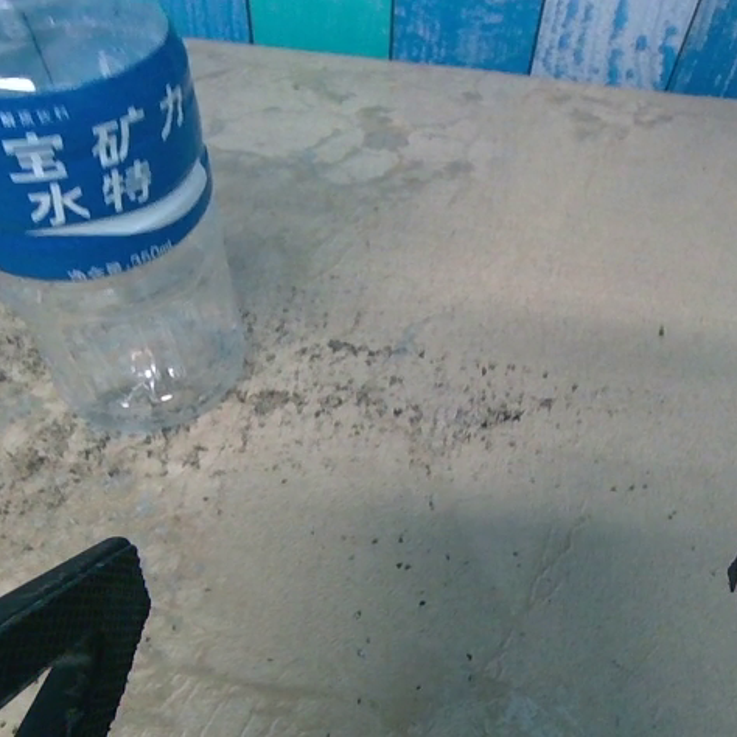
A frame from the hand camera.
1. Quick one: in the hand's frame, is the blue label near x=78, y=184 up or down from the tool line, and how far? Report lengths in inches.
1.8 in up
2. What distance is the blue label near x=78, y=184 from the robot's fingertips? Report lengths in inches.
4.4 in
